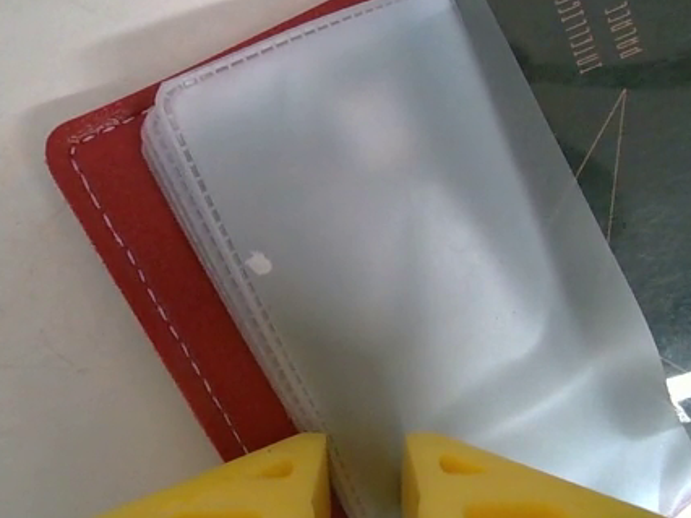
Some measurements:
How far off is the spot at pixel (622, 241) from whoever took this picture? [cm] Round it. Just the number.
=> 10
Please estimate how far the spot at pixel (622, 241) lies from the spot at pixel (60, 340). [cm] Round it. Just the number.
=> 8
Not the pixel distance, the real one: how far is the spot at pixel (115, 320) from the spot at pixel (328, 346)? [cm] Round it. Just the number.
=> 3
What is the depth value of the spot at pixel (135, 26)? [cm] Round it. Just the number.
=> 9
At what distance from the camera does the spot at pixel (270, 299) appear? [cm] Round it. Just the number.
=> 9
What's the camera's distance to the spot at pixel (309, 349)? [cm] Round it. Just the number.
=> 9
